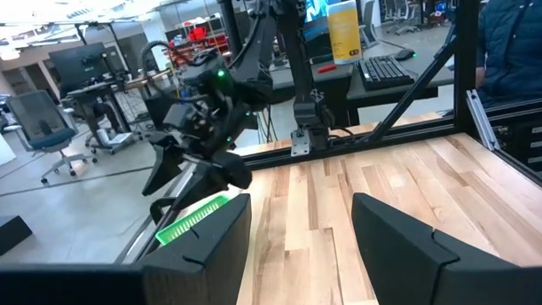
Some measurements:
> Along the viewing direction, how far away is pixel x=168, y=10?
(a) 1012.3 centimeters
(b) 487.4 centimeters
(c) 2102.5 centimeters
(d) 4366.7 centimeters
b
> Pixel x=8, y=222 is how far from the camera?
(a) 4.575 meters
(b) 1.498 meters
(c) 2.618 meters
c
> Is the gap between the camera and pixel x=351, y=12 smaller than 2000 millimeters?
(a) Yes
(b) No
a
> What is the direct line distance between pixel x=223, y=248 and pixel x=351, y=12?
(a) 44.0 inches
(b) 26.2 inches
a
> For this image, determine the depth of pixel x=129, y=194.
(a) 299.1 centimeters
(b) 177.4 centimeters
a
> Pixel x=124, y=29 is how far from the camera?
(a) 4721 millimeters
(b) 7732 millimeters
a
